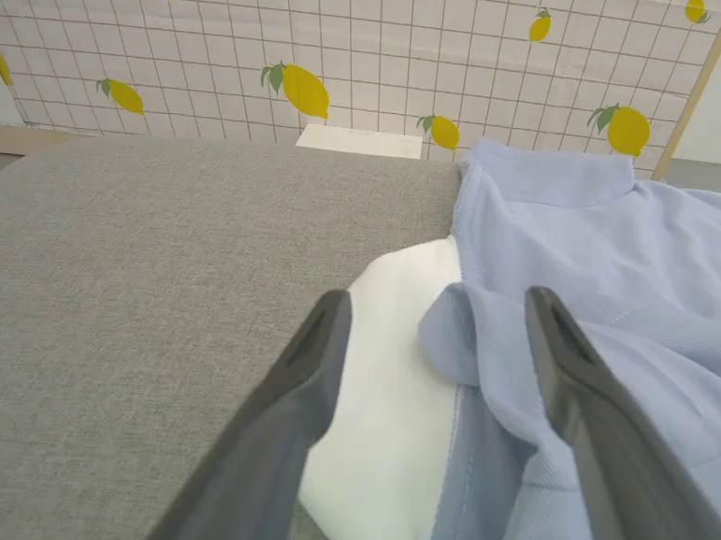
Q: Check whether the distance from the camera to the spot at pixel (702, 319) is below 30 centimeters. Write 1 for yes and 0 for no.
A: 1
Q: Distance from camera to the spot at pixel (389, 122) minus distance to the spot at pixel (53, 394): what is it?
A: Approximately 65 centimeters.
Q: Camera-to-spot at pixel (201, 54) range?
A: Approximately 83 centimeters.
